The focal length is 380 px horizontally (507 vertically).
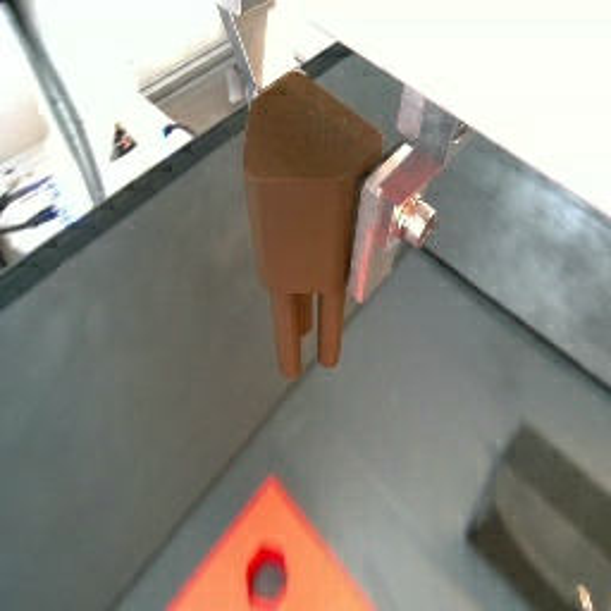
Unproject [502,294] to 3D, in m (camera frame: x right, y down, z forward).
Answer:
(0.266, -0.013, 0.483)

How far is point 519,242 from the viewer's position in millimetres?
472

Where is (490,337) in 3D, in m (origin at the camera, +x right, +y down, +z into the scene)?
(0.243, 0.028, 0.470)

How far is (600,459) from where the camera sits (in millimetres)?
399

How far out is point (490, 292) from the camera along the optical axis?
0.490m

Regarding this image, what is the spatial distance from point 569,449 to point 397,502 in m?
0.199

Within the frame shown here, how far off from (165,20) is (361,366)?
2.280 ft

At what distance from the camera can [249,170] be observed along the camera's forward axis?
11.1 cm

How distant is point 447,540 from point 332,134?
13.70 inches

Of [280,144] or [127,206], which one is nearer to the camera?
[280,144]

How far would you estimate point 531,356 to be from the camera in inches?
18.01

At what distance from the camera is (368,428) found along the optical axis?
1.354 feet

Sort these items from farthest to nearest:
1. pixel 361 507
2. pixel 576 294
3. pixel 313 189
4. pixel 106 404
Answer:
1. pixel 576 294
2. pixel 361 507
3. pixel 106 404
4. pixel 313 189

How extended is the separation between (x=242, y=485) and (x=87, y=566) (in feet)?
0.469

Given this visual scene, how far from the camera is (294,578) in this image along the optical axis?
0.300m

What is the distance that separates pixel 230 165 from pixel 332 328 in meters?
0.265

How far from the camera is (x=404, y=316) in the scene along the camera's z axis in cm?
48.4

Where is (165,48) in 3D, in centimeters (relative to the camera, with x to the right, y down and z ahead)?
(-28.3, -41.5, 79.1)

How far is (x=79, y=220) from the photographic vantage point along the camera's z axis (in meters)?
0.347

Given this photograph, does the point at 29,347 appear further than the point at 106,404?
No

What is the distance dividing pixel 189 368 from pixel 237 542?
0.128m

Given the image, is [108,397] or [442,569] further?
[442,569]

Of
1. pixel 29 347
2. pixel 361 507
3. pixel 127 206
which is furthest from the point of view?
pixel 361 507
